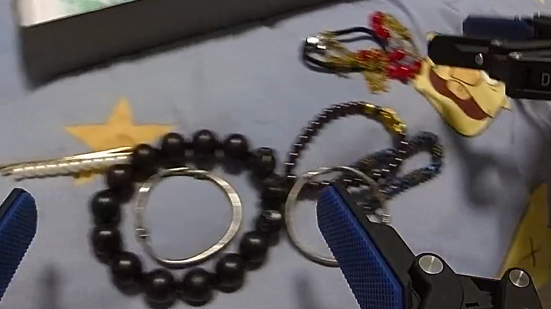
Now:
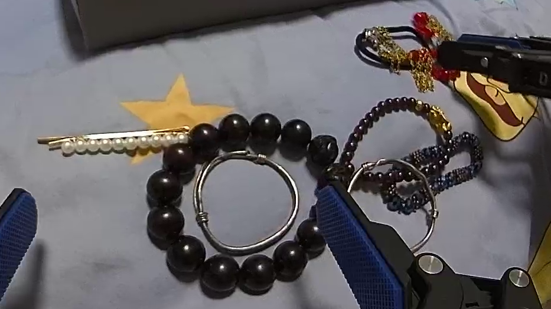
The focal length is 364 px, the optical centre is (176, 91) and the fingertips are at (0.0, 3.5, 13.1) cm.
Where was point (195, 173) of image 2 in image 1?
[134, 191]
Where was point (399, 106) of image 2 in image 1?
[347, 111]
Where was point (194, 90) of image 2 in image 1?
[136, 111]
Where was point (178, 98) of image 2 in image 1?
[120, 119]
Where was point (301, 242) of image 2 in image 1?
[242, 254]
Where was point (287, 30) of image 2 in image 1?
[232, 43]
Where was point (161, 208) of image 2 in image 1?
[101, 226]
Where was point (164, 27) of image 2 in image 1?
[113, 49]
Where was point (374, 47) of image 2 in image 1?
[320, 52]
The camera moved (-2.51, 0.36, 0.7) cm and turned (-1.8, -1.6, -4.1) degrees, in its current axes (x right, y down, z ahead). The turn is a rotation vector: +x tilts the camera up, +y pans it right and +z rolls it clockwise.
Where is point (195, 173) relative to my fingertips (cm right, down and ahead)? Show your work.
Match in image 1: (134, 191)
Lens distortion: small
Without the rotation = (134, 191) rotated by (1.8, 1.6, 4.1) degrees = (138, 176)
Parallax in x = 138 − 195 = -57 px
Pixels from centre = 138 − 176 = -38 px
Depth = (focal length × move right − pixels from centre × move ahead) / parallax = (364 × (-2.51) − (-38) × 0.7) / (-57) = (-913.64 − (-26.6)) / (-57) = -887.04 / (-57) = 15.6 cm
Right of the camera = (x − centre x) × depth / focal length = (195 − 176) × 15.6 / 364 = 0.8 cm
Down from the camera = (y − centre y) × depth / focal length = (173 − 91) × 15.6 / 364 = 3.5 cm
Offset = (right, down, depth) − fingertips = (0.8, 3.5, 15.6) − (0.0, 3.5, 13.1) = (0.8, 0.0, 2.5) cm
Is that point where the fingertips would close? no
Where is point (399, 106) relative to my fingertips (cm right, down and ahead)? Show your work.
Match in image 1: (347, 111)
Lens distortion: too large to triangulate
Estimated depth ≈ 17.2 cm
Right of the camera ≈ 12.2 cm
Down from the camera ≈ 0.8 cm
Offset = (right, down, depth) − fingertips = (12.2, 0.8, 17.2) − (0.0, 3.5, 13.1) = (12.2, -2.7, 4.1) cm
Is that point where the fingertips would close? no
